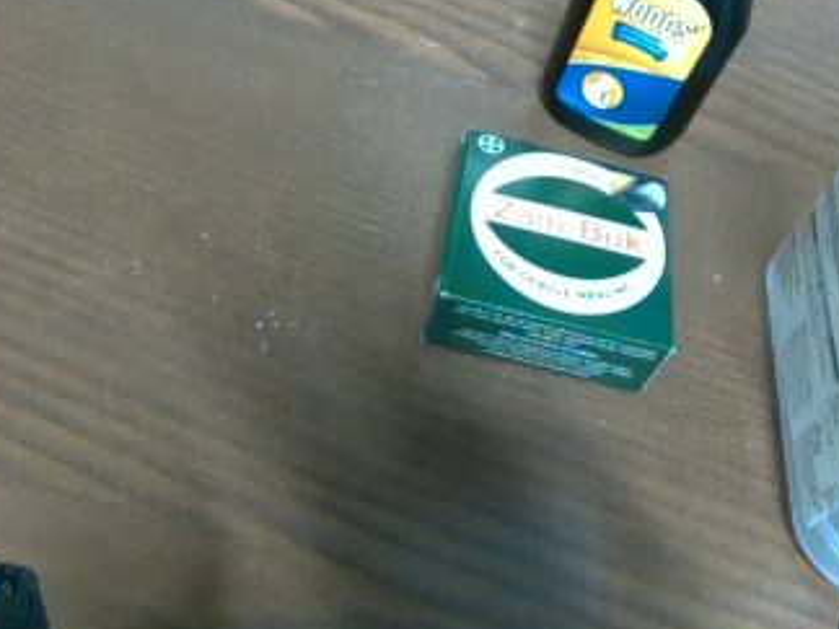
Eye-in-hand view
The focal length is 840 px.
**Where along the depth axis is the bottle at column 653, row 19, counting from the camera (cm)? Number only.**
25.0

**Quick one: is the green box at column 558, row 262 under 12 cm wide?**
Yes.

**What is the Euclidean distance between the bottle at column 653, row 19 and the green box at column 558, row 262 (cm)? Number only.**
8.4

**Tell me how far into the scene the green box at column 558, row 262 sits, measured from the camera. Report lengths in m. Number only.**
0.227

